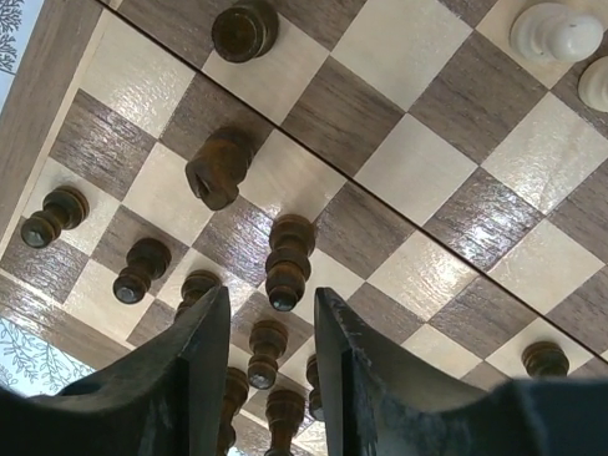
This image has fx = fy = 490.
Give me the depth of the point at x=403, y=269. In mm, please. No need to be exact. 184
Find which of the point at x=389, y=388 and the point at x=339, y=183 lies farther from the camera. point at x=339, y=183
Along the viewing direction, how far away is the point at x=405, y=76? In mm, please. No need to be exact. 154
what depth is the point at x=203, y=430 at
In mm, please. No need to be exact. 97
